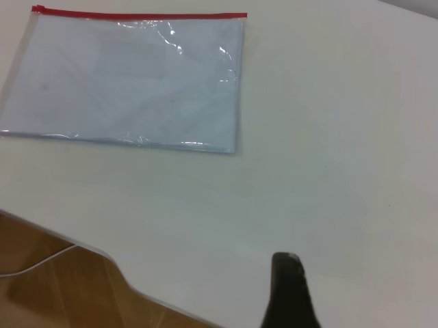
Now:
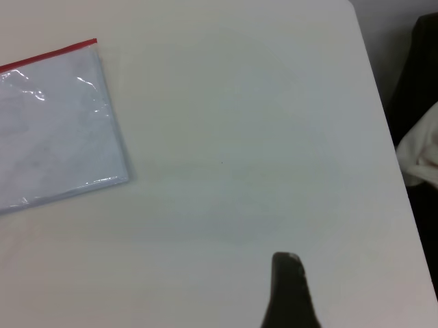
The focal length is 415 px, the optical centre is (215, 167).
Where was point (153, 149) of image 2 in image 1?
[265, 133]
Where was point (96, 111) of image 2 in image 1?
[225, 80]
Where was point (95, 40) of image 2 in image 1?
[245, 15]
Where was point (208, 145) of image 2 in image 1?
[319, 146]
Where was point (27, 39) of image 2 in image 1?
out of view
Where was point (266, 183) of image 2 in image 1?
[365, 203]
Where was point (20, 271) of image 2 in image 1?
[117, 199]
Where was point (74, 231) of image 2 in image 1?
[173, 182]
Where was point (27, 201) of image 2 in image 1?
[141, 141]
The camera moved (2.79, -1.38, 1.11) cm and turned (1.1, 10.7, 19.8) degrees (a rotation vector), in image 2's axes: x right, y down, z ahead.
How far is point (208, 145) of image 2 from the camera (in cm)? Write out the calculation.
Same point in image 1: (319, 146)
Lens distortion: small
Corrected for the turn = (319, 146) rotated by (-1.1, -10.7, -19.8) degrees = (229, 134)
Parallax in x = 229 - 208 = 21 px
Pixels from centre = 229 - 215 = 14 px
Depth = (focal length * move right - pixels from centre * move ahead) / parallax = (415 * 2.79 - 14 * 1.11) / 21 = (1157.85 - 15.54) / 21 = 1142.31 / 21 = 54.4 cm
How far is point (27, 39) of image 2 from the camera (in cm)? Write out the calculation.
Same point in image 1: out of view, so can't triangulate
Depth: about 62.7 cm
